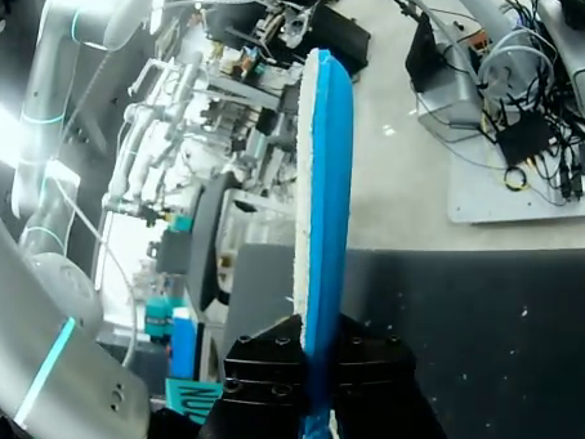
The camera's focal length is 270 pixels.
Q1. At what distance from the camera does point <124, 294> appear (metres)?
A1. 3.92

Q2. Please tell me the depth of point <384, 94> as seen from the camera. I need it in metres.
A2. 1.53

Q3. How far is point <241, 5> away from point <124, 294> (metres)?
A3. 4.47

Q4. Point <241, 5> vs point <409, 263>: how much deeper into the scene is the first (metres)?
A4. 1.32

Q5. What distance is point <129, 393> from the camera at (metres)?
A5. 0.13

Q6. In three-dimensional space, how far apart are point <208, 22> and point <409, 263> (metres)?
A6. 2.38

